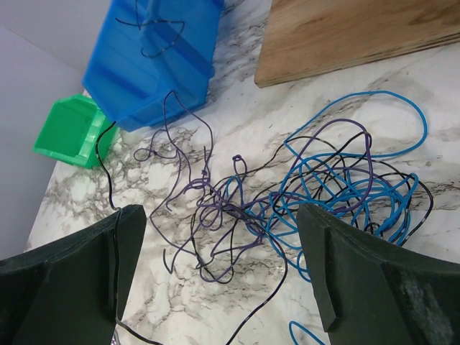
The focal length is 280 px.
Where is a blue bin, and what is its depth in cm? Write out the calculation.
Location: (128, 84)
Edges: (92, 53), (213, 71)
Apparent size = √((213 − 92)² + (71 − 53)²) = 122 px
Actual size ≈ 18.0 cm
Depth = focal length × actual size ÷ apparent size = 280 × 18.0 ÷ 122 = 41.3 cm
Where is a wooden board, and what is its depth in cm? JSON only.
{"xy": [315, 37], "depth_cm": 28.0}
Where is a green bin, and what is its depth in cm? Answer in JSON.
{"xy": [74, 125], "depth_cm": 61.7}
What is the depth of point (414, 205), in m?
0.188
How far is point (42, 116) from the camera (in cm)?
73.7
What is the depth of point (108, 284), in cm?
10.5
